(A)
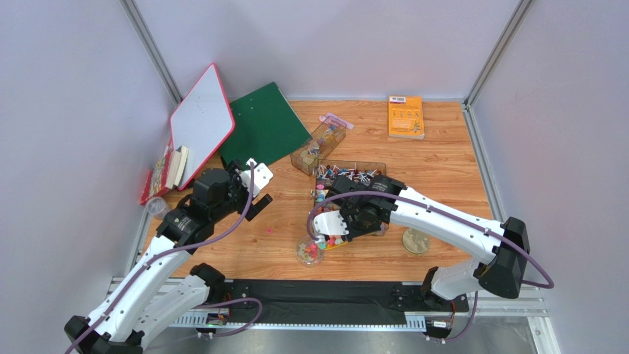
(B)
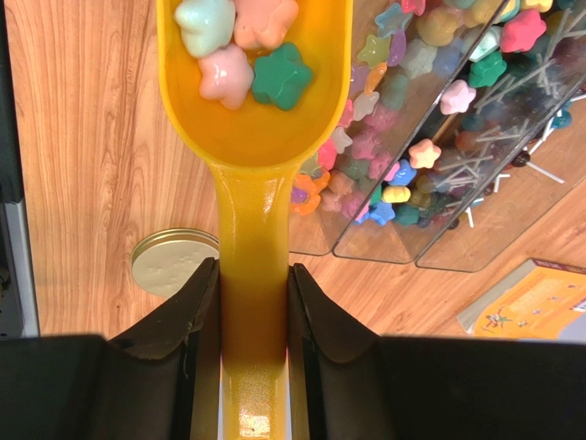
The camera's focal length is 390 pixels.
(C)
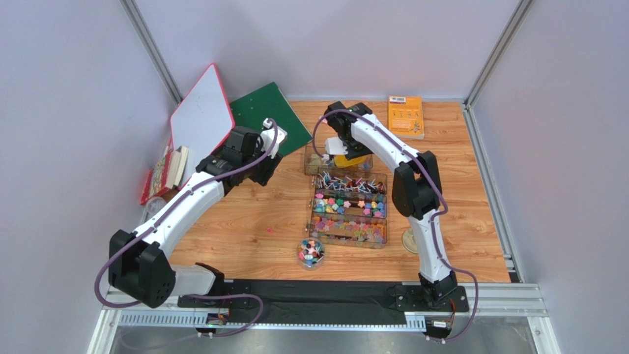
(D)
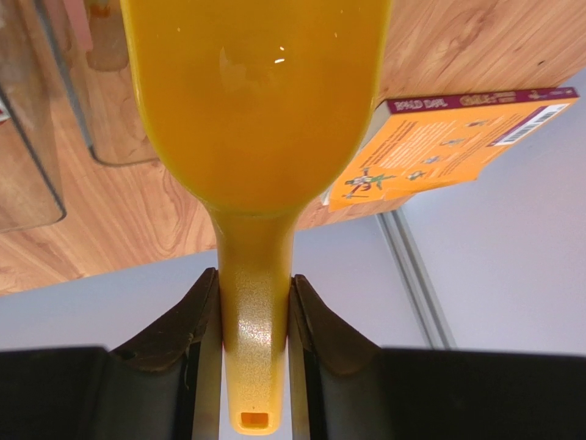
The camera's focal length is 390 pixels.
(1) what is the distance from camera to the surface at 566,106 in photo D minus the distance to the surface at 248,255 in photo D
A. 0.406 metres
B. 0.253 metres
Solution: B. 0.253 metres
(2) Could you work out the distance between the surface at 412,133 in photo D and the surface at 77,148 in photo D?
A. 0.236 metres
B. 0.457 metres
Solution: A. 0.236 metres
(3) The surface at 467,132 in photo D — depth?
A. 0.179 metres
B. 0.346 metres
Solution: B. 0.346 metres
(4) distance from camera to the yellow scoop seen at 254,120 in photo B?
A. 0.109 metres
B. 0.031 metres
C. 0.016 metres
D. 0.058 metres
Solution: A. 0.109 metres
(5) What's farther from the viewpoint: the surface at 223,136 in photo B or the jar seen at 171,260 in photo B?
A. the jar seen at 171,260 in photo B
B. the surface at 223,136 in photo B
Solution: A. the jar seen at 171,260 in photo B
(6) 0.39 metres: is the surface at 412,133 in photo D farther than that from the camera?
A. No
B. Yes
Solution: A. No
